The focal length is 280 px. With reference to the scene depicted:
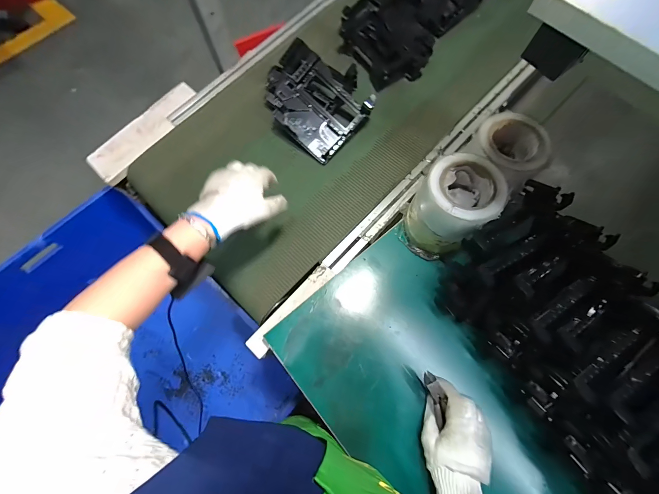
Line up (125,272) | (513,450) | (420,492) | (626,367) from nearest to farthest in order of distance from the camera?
(125,272) < (626,367) < (420,492) < (513,450)

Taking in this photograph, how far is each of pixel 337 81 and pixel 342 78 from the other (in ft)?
0.041

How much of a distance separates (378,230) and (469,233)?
0.186 m

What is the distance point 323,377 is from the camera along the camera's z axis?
0.488 metres

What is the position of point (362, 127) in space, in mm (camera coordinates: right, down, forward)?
(77, -279, 660)

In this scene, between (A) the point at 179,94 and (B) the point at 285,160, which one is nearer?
(B) the point at 285,160

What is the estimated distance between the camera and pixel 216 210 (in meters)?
0.392

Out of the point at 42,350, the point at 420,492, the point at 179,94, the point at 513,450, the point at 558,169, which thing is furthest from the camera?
the point at 558,169

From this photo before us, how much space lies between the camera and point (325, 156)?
603 mm

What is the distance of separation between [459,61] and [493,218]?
0.544 metres

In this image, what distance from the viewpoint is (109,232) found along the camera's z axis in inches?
35.07

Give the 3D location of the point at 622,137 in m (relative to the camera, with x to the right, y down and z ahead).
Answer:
(1.327, -0.494, 1.279)

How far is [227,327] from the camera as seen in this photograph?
39.64 inches

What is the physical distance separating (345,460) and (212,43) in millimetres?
859

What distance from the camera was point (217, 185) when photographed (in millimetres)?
415

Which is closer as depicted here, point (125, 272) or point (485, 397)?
point (125, 272)

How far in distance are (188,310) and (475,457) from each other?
91.4cm

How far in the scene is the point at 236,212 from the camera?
16.07 inches

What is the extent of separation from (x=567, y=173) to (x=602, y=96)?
37.7cm

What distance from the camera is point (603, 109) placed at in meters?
1.377

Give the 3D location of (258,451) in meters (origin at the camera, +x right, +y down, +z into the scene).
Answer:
(-0.056, 0.162, 0.224)

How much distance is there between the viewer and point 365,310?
51.8cm

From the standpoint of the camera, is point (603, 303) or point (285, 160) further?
point (285, 160)
